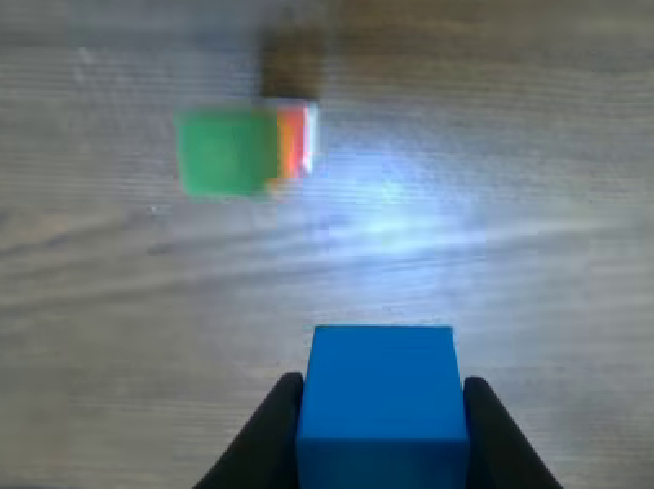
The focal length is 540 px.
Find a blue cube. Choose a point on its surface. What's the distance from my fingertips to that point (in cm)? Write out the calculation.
Where the fingertips would meet: at (381, 405), depth ≈ 9.9 cm
Blue cube: at (384, 434), depth ≈ 7.8 cm
Forward = object depth - fingertip depth = 7.8 - 9.9 = -2.1 cm
Right of the fingertips ≈ 0.0 cm
Down from the fingertips ≈ -0.2 cm
Straight-line distance = √(forward² + right² + down²) = √((-2.1)² + 0.0² + (-0.2)²) = 2.1 cm
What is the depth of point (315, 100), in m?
0.258
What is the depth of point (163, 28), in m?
0.250
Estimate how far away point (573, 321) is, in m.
0.293
